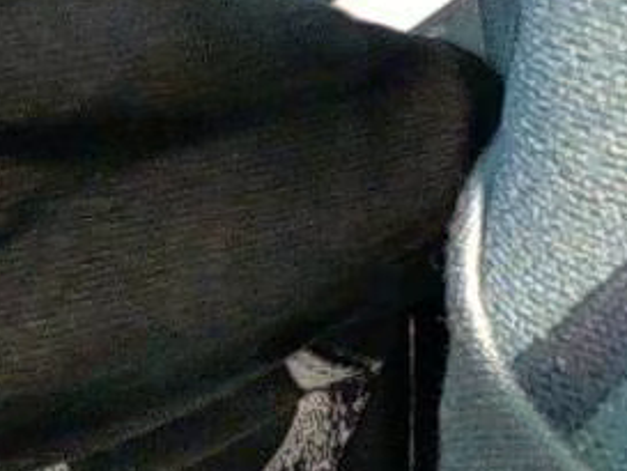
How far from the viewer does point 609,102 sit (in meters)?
0.055

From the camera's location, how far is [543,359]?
59 mm

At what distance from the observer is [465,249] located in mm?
63

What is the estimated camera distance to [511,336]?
0.060m

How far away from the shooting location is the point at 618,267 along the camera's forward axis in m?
0.056

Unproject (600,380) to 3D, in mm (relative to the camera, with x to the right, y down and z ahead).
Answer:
(18, 9, 58)

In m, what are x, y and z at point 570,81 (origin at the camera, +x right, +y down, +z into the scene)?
(0.016, -0.009, 0.056)

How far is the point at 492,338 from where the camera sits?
0.199ft

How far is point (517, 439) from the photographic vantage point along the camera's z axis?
6.0cm

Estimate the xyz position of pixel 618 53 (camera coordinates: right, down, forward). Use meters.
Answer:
(0.018, -0.011, 0.054)

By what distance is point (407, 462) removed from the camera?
0.248 ft

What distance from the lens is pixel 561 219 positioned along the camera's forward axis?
0.058 meters
